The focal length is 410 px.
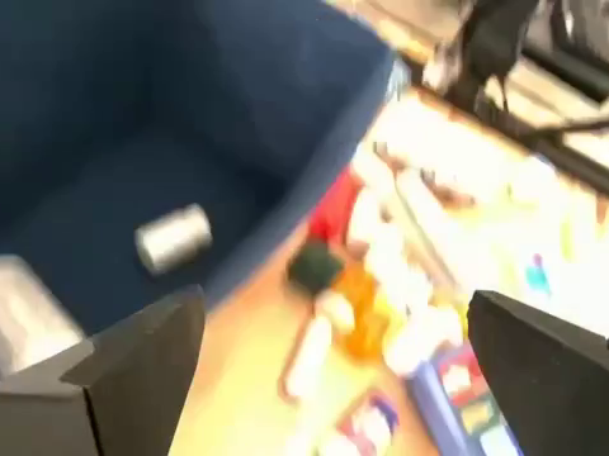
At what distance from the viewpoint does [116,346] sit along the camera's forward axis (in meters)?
0.070

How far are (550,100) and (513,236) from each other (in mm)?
448

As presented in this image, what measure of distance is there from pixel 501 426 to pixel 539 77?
84.3 centimetres

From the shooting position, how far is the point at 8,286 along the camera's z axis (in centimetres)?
32.2

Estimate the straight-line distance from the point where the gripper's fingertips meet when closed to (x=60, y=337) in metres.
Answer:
0.301

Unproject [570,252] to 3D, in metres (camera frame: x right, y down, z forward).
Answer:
(0.416, 0.039, 0.644)

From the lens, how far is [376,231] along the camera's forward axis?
0.505 m

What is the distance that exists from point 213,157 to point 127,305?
0.687ft

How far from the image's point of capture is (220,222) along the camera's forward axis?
47.5 centimetres

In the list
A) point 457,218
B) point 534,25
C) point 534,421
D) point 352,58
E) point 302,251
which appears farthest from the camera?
point 534,25

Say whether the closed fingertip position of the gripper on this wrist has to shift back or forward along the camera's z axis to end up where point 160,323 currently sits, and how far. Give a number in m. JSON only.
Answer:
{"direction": "back", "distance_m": 0.030}

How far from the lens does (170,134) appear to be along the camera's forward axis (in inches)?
20.43

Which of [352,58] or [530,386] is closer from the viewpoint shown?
[530,386]

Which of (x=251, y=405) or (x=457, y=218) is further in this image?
(x=457, y=218)

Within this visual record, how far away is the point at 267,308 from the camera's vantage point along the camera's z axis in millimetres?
443

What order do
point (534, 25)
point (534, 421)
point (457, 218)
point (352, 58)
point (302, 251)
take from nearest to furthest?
1. point (534, 421)
2. point (352, 58)
3. point (302, 251)
4. point (457, 218)
5. point (534, 25)

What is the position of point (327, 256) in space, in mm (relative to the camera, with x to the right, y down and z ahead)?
(26, 32, 458)

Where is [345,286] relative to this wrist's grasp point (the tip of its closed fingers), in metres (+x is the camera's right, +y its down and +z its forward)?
(0.037, 0.045, 0.343)

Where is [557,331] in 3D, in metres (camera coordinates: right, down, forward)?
(0.048, 0.020, 0.078)

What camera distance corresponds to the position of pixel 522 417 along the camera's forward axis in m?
0.084

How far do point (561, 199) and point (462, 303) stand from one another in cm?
38.5

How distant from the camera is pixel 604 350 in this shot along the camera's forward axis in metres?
0.070

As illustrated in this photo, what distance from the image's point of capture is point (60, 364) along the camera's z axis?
63 millimetres

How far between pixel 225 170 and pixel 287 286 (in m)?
0.165

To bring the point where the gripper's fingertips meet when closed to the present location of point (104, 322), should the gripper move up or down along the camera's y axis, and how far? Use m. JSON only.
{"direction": "down", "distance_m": 0.068}

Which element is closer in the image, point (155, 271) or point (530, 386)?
point (530, 386)

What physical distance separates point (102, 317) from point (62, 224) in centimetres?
11.2
